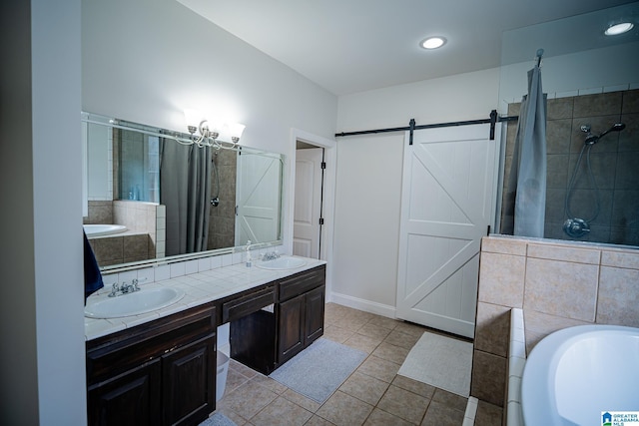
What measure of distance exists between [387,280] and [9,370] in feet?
10.0

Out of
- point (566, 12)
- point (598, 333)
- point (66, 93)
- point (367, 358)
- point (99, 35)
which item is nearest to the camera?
point (66, 93)

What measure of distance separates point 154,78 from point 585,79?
2968mm

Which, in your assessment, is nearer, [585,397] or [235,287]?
[585,397]

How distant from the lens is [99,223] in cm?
167

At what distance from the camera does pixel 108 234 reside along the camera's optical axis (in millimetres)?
1690

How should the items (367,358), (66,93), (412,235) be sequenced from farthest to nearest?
(412,235), (367,358), (66,93)

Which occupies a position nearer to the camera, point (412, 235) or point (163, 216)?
point (163, 216)

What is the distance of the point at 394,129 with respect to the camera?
327 cm

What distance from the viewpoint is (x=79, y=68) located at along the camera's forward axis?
1024 mm

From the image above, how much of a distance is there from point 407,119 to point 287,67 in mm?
1414

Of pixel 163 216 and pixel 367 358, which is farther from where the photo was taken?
pixel 367 358

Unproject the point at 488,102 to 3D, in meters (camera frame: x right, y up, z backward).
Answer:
(1.63, 1.07, -2.77)

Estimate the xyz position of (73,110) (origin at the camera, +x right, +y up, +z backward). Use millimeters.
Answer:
(-873, 365, -1021)

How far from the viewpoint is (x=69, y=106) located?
1.01 metres

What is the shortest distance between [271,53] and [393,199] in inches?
77.5

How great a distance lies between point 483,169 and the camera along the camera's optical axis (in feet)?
9.19

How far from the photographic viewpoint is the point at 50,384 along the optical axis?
40.0 inches

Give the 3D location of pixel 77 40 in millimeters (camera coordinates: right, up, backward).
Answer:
(-860, 613, -1021)

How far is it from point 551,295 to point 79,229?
205cm

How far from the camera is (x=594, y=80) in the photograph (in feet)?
6.73

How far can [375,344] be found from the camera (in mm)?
2793

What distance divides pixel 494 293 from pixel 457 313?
5.68ft
